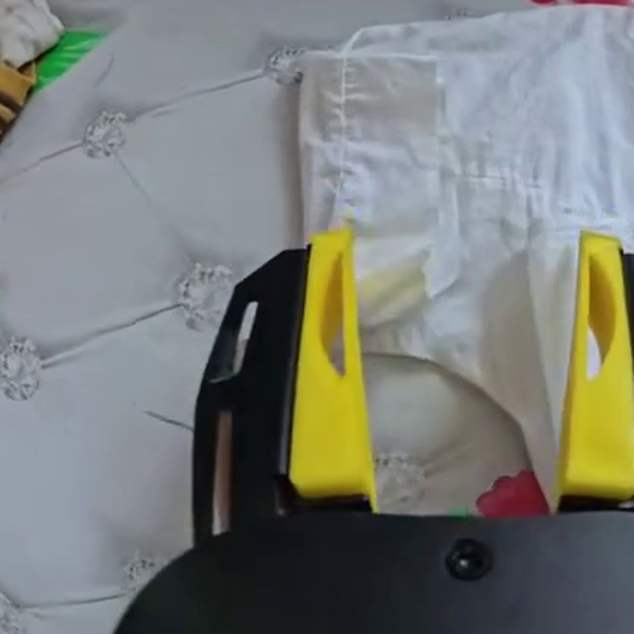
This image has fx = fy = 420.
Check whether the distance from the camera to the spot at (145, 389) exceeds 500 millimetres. No
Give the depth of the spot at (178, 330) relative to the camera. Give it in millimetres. 226 millimetres from the camera.
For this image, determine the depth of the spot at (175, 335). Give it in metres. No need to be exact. Close to 0.23 metres.
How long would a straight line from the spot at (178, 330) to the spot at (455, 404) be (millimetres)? About 145 millimetres apart.
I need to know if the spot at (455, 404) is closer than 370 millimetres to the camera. Yes
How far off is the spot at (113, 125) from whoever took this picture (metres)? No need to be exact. Estimated at 0.26 metres.
